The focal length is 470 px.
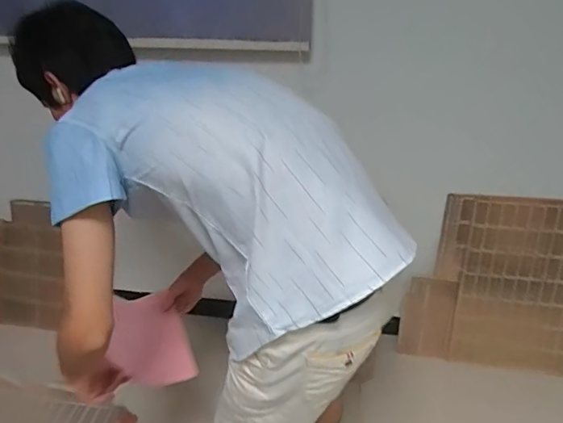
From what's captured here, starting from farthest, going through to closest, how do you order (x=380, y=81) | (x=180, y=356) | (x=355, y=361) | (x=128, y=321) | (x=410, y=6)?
(x=380, y=81) → (x=410, y=6) → (x=128, y=321) → (x=180, y=356) → (x=355, y=361)

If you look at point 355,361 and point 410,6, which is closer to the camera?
point 355,361

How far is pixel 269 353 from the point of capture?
0.719m

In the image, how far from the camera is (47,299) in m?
2.116

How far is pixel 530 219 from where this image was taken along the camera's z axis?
1558 mm

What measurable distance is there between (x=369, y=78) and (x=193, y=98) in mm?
1361

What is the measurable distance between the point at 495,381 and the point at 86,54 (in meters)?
1.725

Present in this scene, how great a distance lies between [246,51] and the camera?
4.533 feet

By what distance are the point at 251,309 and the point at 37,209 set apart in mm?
1508

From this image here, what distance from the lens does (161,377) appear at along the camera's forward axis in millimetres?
1045

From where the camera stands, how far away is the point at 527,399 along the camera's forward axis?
5.696ft

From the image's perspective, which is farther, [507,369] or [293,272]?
[507,369]

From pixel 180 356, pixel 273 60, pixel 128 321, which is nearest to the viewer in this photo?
pixel 180 356

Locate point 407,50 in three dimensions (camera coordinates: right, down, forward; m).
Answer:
(0.500, -0.637, 1.873)

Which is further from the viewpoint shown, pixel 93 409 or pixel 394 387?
pixel 394 387

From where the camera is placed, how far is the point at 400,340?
181.7 centimetres

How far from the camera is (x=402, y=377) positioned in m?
1.828

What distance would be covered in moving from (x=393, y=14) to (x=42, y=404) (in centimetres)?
166.3

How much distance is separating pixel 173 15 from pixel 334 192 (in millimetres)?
954

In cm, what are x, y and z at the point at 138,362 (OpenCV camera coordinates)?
(-33.5, 35.4, 110.9)

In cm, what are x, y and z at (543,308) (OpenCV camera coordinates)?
(92.1, 34.2, 166.4)

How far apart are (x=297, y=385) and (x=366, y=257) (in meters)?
0.250

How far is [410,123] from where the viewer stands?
7.173 ft
